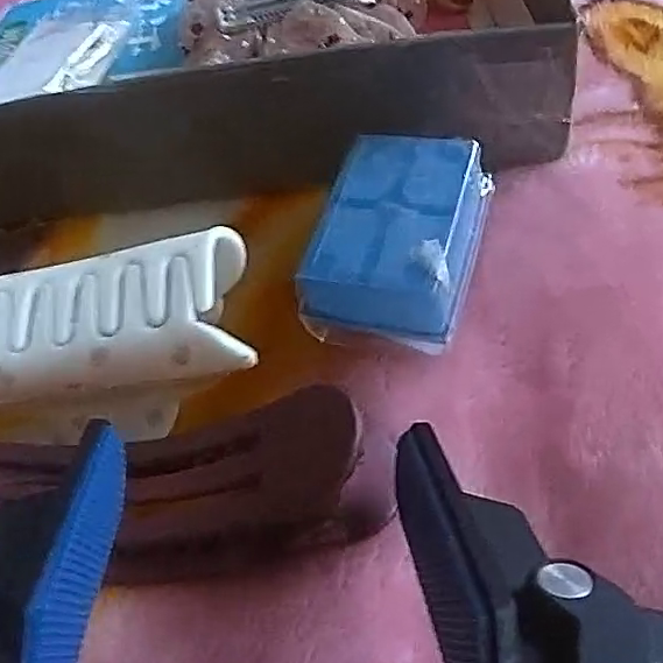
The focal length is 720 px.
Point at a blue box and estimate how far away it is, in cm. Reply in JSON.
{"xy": [395, 239], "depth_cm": 13.8}
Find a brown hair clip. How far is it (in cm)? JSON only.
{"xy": [220, 489], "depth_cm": 12.9}
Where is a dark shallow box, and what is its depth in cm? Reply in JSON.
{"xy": [150, 157], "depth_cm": 17.5}
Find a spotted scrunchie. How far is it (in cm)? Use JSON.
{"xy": [302, 12], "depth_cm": 18.7}
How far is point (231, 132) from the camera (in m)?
0.17
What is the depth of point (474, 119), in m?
0.16
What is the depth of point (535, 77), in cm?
15.4
